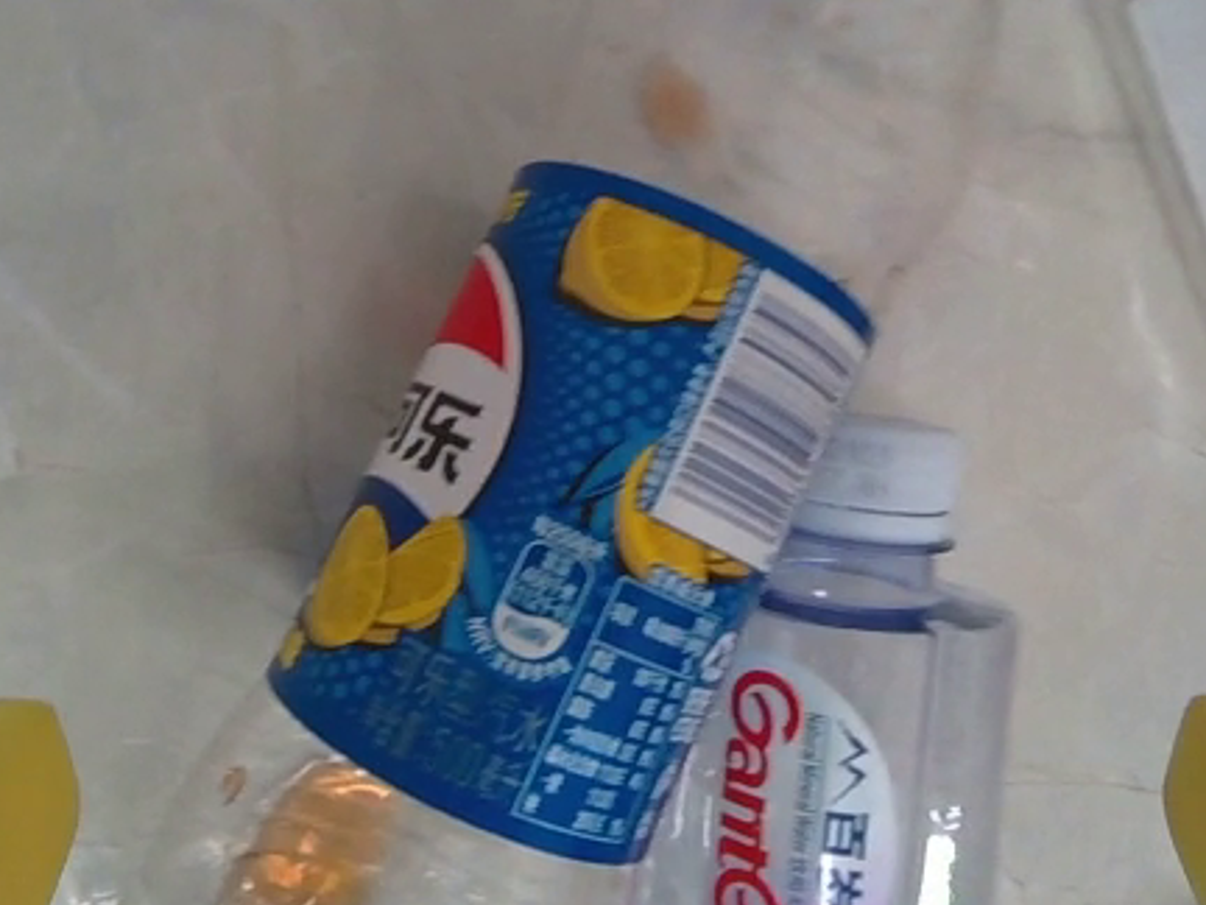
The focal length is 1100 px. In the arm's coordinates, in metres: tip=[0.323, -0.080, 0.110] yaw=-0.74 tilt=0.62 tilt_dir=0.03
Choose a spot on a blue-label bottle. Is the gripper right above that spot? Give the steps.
Blue-label bottle: at (598, 590)
Spot straight below the gripper: (471, 642)
Offset right in the picture ≈ 0.014 m
Offset up in the picture ≈ 0.005 m
Picture right, in the arm's axes = (cos(yaw), sin(yaw)) = (cos(-0.74), sin(-0.74)) = (0.738, -0.674)
Picture up, in the arm's axes = (-sin(yaw), cos(yaw)) = (0.674, 0.738)
Move = offset right · picture right + offset up · picture up = 0.014 · (0.738, -0.674) + 0.005 · (0.674, 0.738) = (0.014, -0.006) m
Target = tip + move = (0.323, -0.080) + (0.014, -0.006) = (0.337, -0.086) m
Length of the move = √(0.014² + (-0.006)²) = 0.015 m
Lined up (within 0.02 m)? 0.015 < 0.02, so yes
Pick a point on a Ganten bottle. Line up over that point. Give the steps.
Ganten bottle: at (847, 814)
Spot straight below the gripper: (471, 642)
Offset right in the picture ≈ 0.057 m
Offset up in the picture ≈ -0.034 m
Picture right, in the arm's axes = (cos(yaw), sin(yaw)) = (cos(-0.74), sin(-0.74)) = (0.738, -0.674)
Picture up, in the arm's axes = (-sin(yaw), cos(yaw)) = (0.674, 0.738)
Move = offset right · picture right + offset up · picture up = 0.057 · (0.738, -0.674) + (-0.034) · (0.674, 0.738) = (0.019, -0.064) m
Target = tip + move = (0.323, -0.080) + (0.019, -0.064) = (0.342, -0.144) m
Length of the move = √(0.019² + (-0.064)²) = 0.067 m
Lined up to begin with (within 0.02 m)? 0.067 ≥ 0.02, so no
